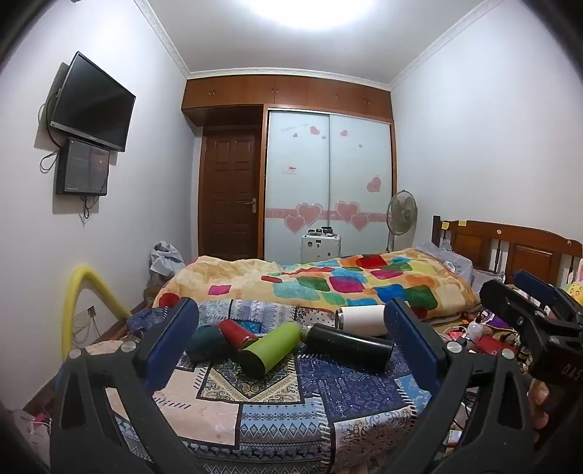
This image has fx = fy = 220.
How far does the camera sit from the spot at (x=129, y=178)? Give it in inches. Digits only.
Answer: 53.6
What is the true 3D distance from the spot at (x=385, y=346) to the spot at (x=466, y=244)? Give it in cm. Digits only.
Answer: 141.2
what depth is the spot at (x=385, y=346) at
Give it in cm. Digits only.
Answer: 37.6
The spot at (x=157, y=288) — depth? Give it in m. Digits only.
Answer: 1.673
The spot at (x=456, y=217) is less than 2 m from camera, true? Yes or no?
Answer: yes
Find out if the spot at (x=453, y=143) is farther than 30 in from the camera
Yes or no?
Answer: yes
